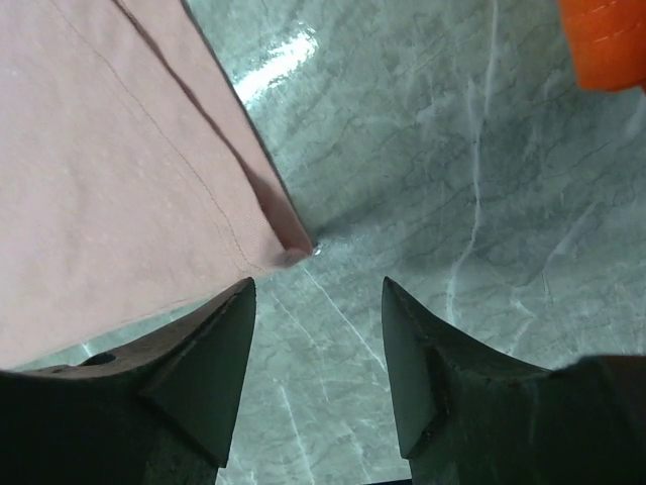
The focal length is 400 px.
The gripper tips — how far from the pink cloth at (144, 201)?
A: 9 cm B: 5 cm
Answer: A
